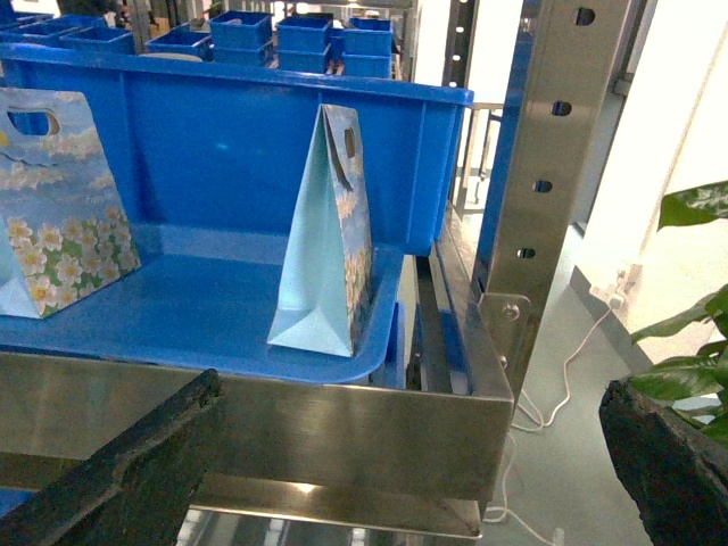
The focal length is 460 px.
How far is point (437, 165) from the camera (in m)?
0.452
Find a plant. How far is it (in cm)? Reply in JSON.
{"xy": [694, 205], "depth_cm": 84.3}
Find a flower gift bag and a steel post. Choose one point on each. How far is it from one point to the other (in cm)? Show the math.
Flower gift bag: at (63, 217), depth: about 34.4 cm
Steel post: at (557, 171), depth: about 29.6 cm
Offset in the image plane: about 35.4 cm
Depth offset = 34.4 - 29.6 = 4.8 cm
Distance = sqrt(offset in the image plane^2 + depth offset^2) = sqrt(35.4^2 + 4.8^2) = 35.7 cm
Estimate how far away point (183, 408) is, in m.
0.083
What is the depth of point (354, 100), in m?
0.428
